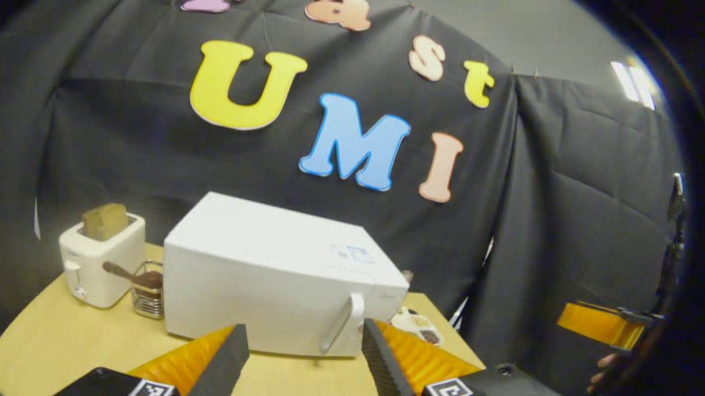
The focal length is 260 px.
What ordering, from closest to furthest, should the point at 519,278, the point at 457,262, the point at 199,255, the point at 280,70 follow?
the point at 199,255 < the point at 280,70 < the point at 519,278 < the point at 457,262

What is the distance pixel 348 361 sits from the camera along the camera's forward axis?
0.49 m

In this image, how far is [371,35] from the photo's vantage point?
2.564 ft

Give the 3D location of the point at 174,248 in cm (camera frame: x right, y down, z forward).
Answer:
(-25.6, 8.0, 30.2)

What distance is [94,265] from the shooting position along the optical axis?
0.907 feet

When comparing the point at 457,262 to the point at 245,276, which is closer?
the point at 245,276

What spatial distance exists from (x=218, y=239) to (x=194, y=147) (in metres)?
0.47

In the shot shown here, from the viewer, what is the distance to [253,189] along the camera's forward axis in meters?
0.78

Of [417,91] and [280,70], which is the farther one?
[417,91]

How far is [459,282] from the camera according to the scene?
118.1cm

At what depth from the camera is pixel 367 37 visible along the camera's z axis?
78.0 centimetres

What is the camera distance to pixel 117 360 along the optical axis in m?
0.22

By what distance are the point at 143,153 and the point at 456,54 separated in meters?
1.29

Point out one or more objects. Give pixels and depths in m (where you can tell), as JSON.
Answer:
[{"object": "glass jar", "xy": [150, 294]}, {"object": "white microwave", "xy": [271, 276], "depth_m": 0.360}, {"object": "white toaster", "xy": [102, 260]}]

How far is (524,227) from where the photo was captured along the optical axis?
0.97 m

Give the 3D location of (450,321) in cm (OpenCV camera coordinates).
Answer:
(55.8, 72.2, 116.9)

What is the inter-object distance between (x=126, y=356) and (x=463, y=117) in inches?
55.43

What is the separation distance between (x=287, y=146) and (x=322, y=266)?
538 mm
